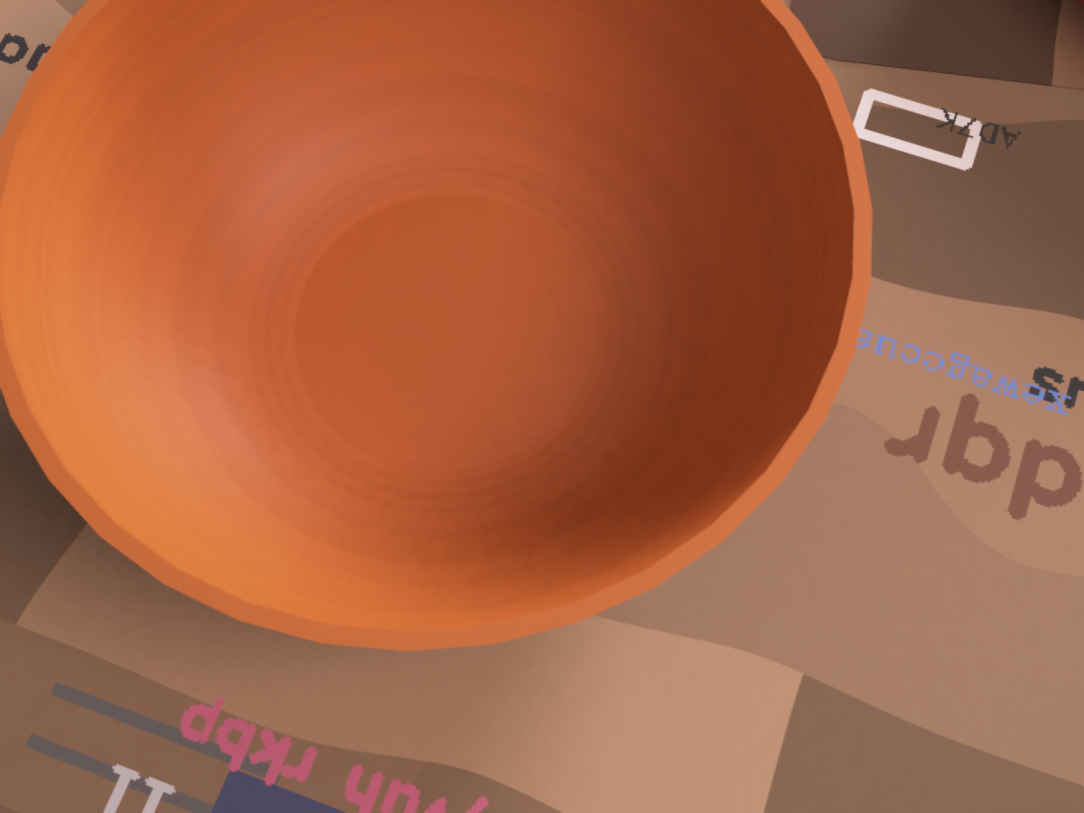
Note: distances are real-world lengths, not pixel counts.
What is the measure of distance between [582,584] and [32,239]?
0.112 m

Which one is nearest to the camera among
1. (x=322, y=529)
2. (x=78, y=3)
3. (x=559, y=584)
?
(x=559, y=584)

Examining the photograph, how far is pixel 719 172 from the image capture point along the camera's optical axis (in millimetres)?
283

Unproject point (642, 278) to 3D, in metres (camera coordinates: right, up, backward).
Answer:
(0.020, 0.025, -0.294)

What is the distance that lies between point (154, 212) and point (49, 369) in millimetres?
46

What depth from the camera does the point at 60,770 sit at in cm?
26.7

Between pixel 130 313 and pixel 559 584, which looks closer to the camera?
pixel 559 584

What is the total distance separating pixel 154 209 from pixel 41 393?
5.4 cm

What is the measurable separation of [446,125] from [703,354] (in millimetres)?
74

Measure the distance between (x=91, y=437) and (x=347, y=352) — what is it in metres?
0.058

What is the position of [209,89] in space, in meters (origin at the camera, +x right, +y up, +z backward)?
(-0.064, 0.061, -0.287)

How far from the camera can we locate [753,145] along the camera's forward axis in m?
0.276

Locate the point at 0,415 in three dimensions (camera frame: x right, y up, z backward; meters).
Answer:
(-0.106, -0.002, -0.292)

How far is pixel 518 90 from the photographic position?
0.301m

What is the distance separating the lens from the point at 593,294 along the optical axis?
0.295 meters

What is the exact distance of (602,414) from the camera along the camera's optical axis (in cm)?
28.5

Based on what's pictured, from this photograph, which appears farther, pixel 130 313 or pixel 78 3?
pixel 78 3

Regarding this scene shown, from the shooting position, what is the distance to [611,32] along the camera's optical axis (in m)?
0.289

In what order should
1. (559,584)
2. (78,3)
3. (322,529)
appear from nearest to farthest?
(559,584)
(322,529)
(78,3)

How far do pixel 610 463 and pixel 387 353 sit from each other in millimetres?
50

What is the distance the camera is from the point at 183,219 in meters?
0.287

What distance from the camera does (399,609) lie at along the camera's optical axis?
24.6cm

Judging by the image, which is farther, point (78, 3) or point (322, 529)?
point (78, 3)
